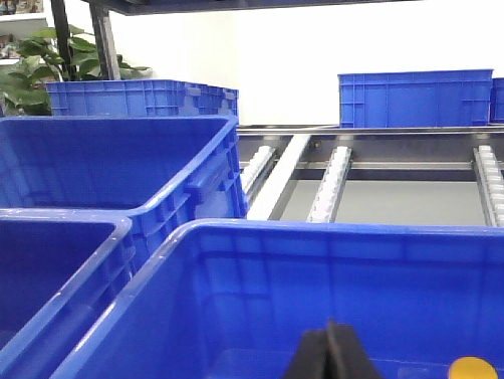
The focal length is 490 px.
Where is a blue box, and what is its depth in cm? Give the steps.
Position in the image: (449, 98)
Opposite edges: (340, 101), (490, 97)
Apparent size = √((490 - 340)² + (101 - 97)²) = 150 px
Real size ≈ 43.3 cm
Depth = focal length × real size / apparent size = 490 × 43.3 / 150 = 141.4 cm
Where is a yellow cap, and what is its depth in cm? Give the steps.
Position in the image: (472, 374)
Opposite edges: (448, 377), (497, 377)
Apparent size = 497 - 448 = 49 px
Real size ≈ 3.8 cm
Depth = focal length × real size / apparent size = 490 × 3.8 / 49 = 38.0 cm
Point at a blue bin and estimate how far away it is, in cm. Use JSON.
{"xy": [175, 369], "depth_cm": 44.9}
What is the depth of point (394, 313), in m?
0.49
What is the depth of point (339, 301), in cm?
49.2
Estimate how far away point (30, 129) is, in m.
0.83
